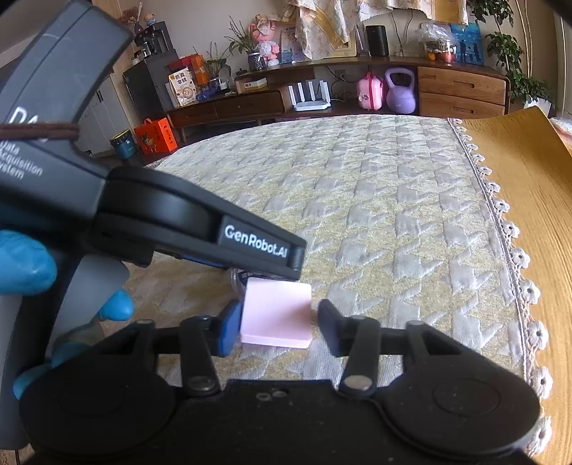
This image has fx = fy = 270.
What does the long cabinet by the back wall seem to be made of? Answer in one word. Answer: Wood
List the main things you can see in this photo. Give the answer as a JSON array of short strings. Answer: ["black gripper", "pink block", "quilted cover", "wooden cabinet", "purple kettlebell", "potted plants", "orange box", "blue glove"]
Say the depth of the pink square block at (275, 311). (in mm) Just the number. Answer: 133
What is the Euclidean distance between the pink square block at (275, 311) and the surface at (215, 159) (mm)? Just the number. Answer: 334
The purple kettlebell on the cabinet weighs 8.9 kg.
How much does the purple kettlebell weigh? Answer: The purple kettlebell weighs 8.9 kg.
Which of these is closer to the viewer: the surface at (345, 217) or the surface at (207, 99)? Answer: surface at (345, 217)
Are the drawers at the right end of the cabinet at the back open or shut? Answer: Shut
